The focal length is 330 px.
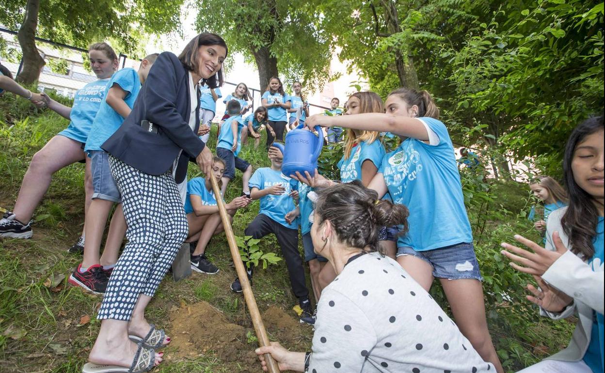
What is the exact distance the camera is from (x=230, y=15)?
8.59m

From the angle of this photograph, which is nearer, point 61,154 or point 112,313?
point 112,313

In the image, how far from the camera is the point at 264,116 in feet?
24.3

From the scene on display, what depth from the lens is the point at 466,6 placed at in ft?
25.0

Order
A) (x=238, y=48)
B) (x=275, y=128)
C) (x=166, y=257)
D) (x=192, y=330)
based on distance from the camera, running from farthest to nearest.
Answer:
(x=238, y=48), (x=275, y=128), (x=192, y=330), (x=166, y=257)

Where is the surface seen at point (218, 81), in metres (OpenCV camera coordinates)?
(-0.66, -0.82, 2.59)

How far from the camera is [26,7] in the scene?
6691 mm

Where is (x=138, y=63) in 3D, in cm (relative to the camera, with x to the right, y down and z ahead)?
(-486, -364, 985)

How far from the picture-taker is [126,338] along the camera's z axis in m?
1.69

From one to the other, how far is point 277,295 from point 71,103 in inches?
266

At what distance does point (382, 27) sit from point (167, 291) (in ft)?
28.2

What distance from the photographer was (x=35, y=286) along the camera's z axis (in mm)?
2230

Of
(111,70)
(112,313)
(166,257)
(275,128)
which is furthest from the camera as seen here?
(275,128)

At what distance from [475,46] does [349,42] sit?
6219 mm

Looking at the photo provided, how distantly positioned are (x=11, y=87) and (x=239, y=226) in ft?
8.38

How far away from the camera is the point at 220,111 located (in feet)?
38.3

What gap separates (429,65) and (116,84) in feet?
38.9

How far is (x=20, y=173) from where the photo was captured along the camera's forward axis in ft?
11.8

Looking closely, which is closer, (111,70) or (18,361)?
(18,361)

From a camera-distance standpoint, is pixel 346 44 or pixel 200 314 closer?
pixel 200 314

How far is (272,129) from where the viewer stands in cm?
762

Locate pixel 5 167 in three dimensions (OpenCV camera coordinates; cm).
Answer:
(-317, -20, 354)

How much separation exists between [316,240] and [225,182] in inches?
138
